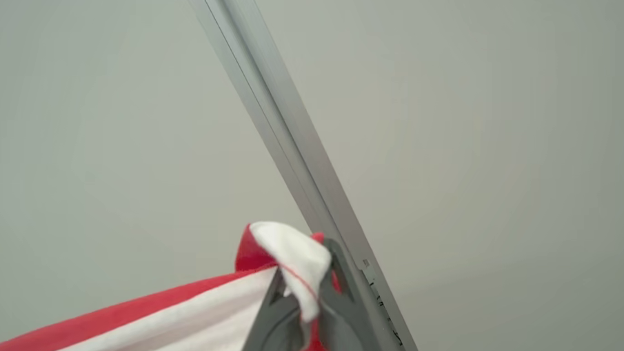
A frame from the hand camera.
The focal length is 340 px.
**Question:** If I'm looking through this camera, how far away is point (325, 192) in cm?
**Answer:** About 42.7 cm.

**Question:** Tell me how far into the scene point (598, 218) sits, measured from the camera. (in cm)
**Answer:** About 36.1 cm.

**Question:** What's the depth to point (399, 94) in cm?
**Answer:** About 36.5 cm.

**Question:** Given 70 cm, is point (83, 185) nearer the camera than that? (Y/N)
**Answer:** Y.

**Question:** How far away does point (62, 198) sit from the point where this was shot in cm?
**Answer:** About 54.0 cm.

**Question:** What distance is point (34, 27) from the camera at in cm?
**Answer:** About 44.6 cm.

